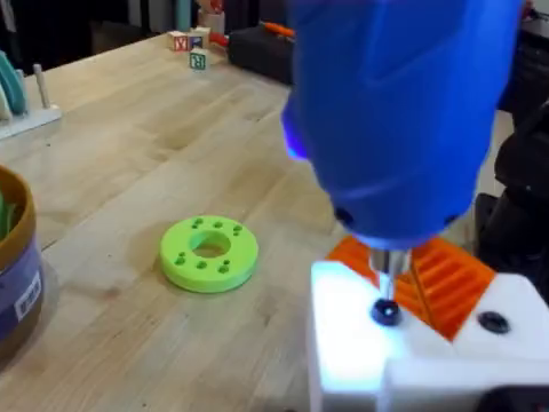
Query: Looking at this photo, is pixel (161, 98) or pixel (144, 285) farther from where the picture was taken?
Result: pixel (161, 98)
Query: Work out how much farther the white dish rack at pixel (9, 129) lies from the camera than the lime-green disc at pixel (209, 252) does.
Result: approx. 0.123 m
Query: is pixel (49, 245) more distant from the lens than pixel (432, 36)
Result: yep
